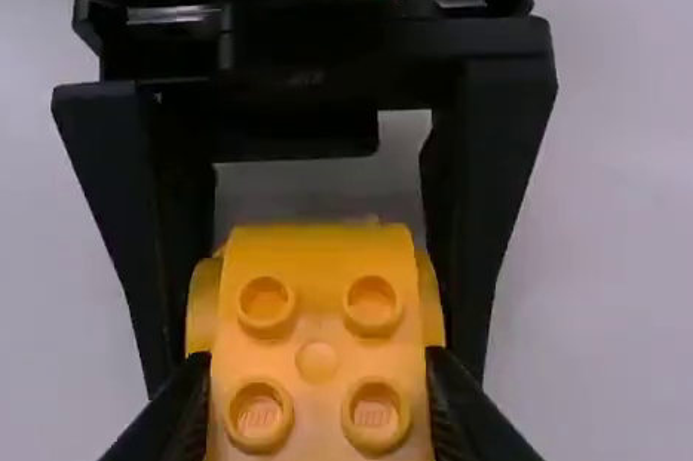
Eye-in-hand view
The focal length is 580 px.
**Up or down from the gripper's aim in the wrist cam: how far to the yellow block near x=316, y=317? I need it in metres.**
Move 0.012 m up.

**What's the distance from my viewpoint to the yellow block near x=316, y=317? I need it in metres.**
Roughly 0.092 m from the viewpoint.

